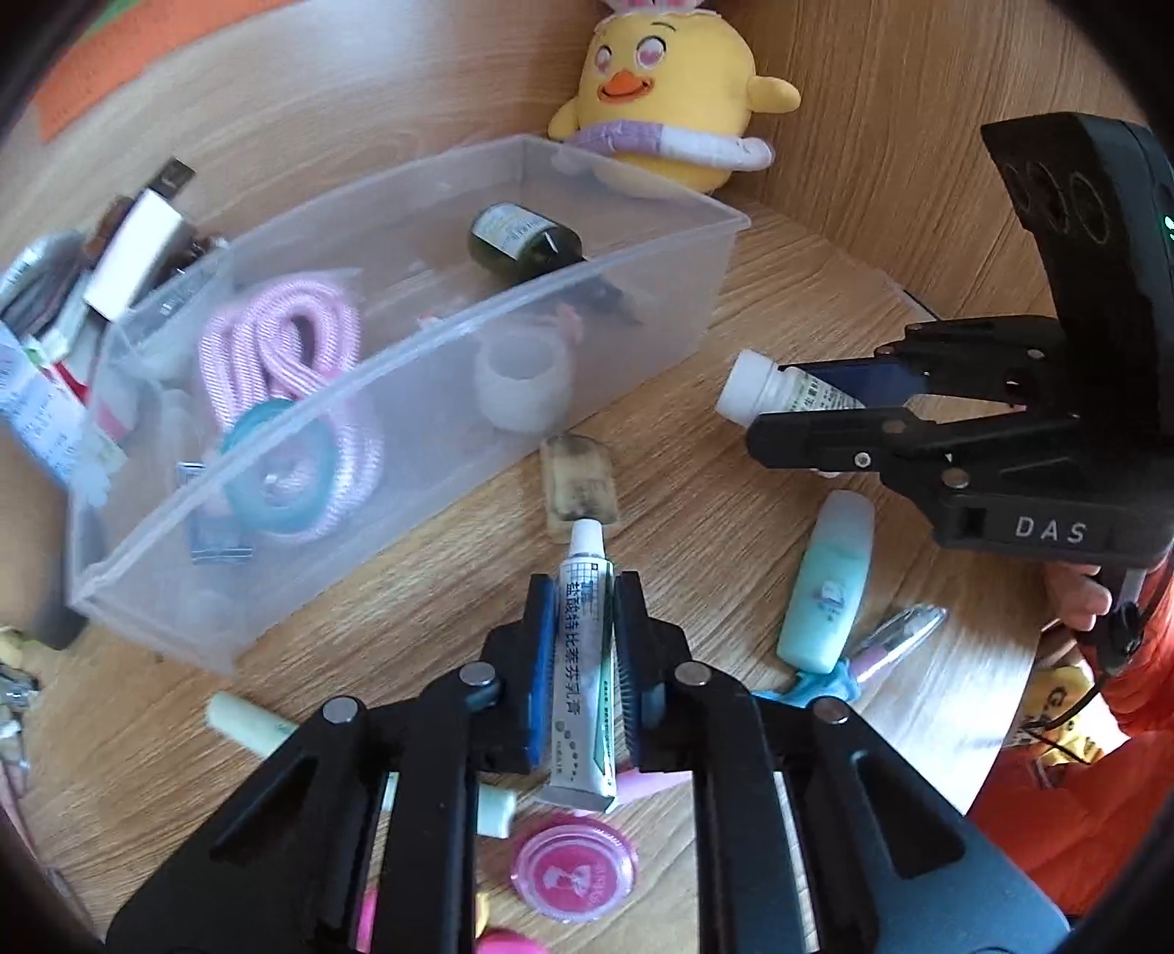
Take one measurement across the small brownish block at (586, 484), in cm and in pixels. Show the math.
Actual size ≈ 2.5 cm
Edge pixels: (542, 490), (614, 481)
Size in the image = √((614 - 542)² + (490 - 481)²) = 73 px
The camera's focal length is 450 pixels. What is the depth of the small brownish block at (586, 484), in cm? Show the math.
Distance = focal length × actual size / size in the image = 450 × 2.5 / 73 = 15.4 cm
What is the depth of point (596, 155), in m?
0.188
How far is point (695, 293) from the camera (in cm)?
16.8
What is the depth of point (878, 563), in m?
0.149
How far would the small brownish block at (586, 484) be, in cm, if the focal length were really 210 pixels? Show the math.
Distance = focal length × actual size / size in the image = 210 × 2.5 / 73 = 7.2 cm
